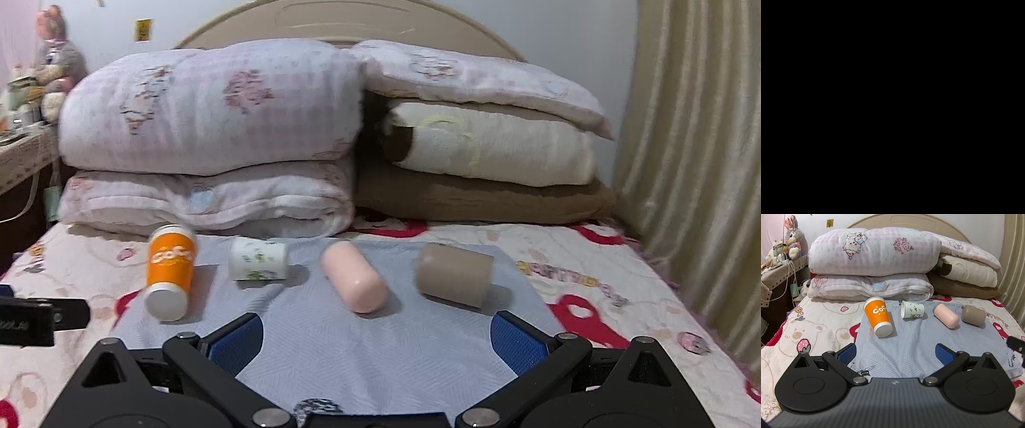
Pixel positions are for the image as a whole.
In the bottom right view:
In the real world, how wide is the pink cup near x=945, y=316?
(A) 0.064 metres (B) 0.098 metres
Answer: (A) 0.064 metres
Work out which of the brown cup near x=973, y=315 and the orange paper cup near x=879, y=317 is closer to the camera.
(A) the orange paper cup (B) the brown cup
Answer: (A) the orange paper cup
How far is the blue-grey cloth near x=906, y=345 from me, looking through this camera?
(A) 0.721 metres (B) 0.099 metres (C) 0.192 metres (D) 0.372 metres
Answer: (D) 0.372 metres
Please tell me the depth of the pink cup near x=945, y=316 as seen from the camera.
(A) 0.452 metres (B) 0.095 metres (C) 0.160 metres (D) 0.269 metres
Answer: (A) 0.452 metres
